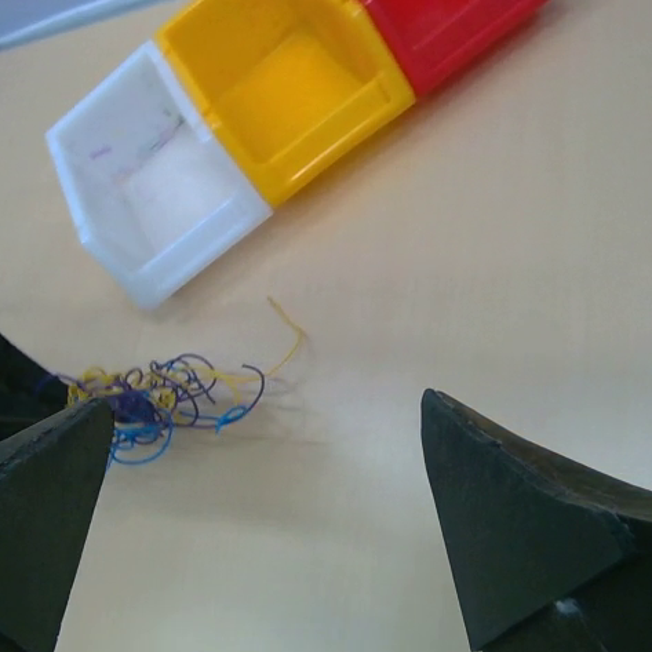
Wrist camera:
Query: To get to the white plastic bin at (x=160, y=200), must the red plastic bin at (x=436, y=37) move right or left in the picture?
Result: left
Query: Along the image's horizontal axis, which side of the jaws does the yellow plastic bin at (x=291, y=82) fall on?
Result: right
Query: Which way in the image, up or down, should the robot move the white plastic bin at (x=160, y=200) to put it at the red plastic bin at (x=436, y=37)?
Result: up
